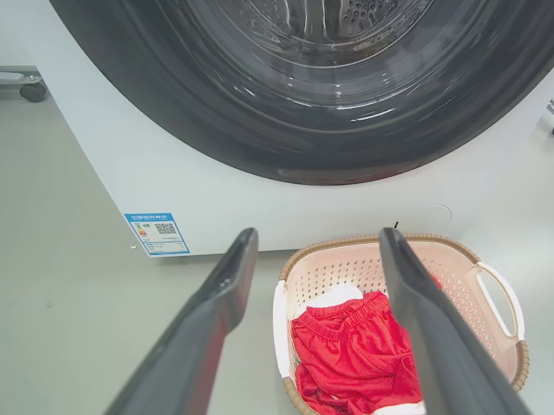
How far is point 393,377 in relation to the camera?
377 millimetres

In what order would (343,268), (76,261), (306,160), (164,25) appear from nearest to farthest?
(164,25) < (306,160) < (343,268) < (76,261)

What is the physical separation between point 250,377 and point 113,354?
0.208m

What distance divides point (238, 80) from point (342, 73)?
0.379ft

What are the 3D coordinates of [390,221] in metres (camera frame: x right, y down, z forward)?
(0.197, 0.024, 0.512)

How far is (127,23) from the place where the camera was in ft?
0.937

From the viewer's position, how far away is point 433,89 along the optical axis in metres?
0.330

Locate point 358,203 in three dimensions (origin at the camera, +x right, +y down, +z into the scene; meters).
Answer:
(0.130, -0.007, 0.479)

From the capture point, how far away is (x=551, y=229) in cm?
62.4

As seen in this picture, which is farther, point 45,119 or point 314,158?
point 45,119

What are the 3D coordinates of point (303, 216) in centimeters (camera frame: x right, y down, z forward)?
(4.4, 1.6, 49.8)

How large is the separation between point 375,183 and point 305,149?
14.1 cm

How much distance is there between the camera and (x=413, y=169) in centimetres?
42.9

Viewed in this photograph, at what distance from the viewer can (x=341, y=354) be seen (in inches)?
15.63

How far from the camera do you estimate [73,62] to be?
0.328 m

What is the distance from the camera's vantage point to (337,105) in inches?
13.83

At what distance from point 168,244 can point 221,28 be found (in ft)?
1.149

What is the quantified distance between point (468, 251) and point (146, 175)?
46.2cm

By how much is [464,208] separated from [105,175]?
55.8cm

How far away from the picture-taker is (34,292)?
21.72 inches

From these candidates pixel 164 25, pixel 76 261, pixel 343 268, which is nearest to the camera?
pixel 164 25

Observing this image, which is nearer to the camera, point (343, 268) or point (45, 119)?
point (343, 268)

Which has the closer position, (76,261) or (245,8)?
(245,8)
